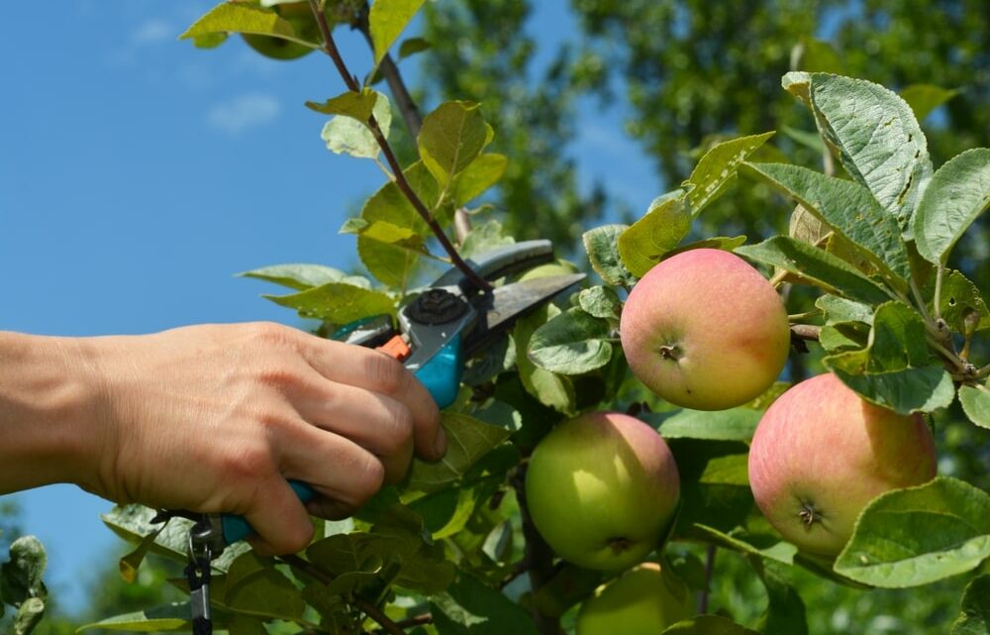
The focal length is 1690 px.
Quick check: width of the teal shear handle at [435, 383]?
1.9 centimetres
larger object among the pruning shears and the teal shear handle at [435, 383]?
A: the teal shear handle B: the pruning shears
B
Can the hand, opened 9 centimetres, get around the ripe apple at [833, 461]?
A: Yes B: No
A
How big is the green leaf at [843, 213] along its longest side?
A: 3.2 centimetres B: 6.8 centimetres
B
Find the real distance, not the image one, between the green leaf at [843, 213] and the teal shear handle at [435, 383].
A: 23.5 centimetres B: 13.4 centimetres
A
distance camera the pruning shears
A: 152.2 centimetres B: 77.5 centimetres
B
